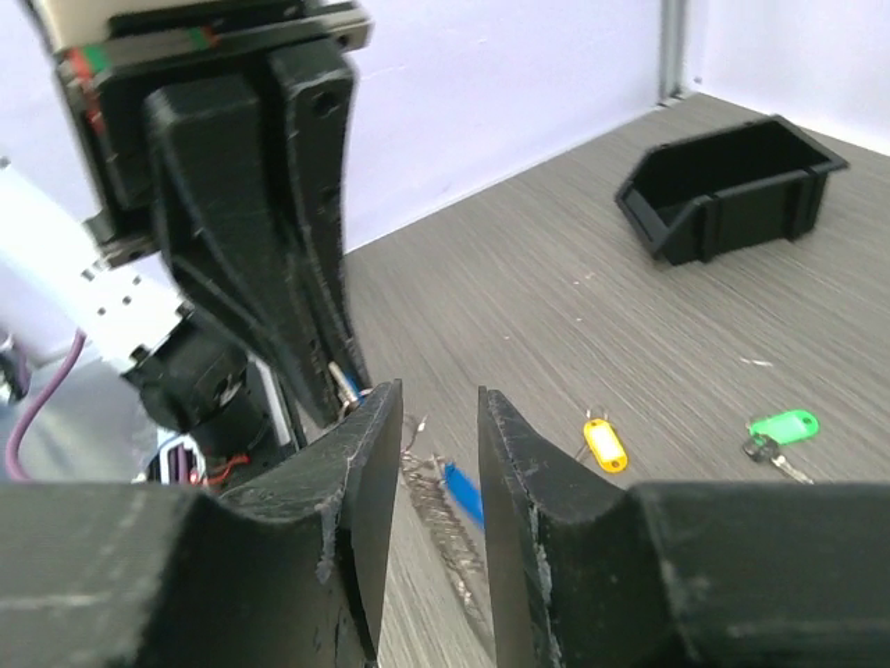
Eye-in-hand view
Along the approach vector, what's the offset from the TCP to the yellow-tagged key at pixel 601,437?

0.132 meters

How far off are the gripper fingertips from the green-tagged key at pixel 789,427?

0.365 meters

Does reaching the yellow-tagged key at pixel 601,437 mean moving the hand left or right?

right

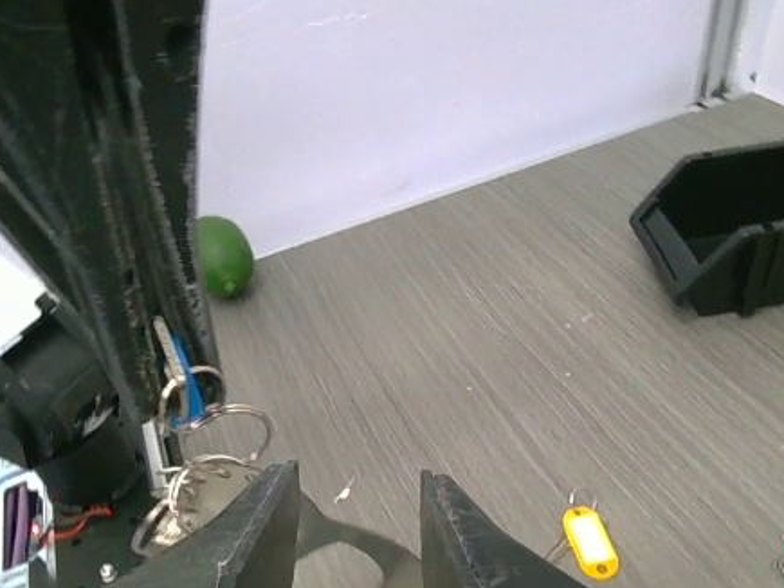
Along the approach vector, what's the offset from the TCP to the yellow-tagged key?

0.123 meters

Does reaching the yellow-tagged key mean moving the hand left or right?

right

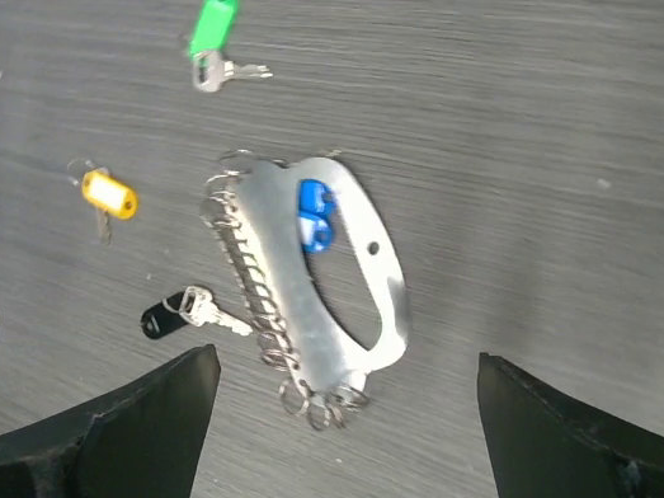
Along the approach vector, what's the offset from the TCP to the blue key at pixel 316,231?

0.132 meters

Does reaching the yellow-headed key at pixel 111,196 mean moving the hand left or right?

left

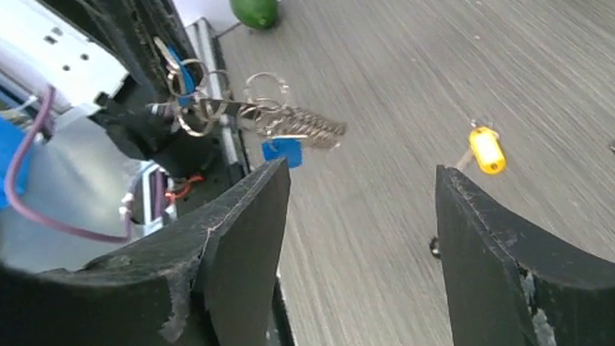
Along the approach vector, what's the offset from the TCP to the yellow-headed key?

0.177 meters

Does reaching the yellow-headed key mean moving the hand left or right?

right

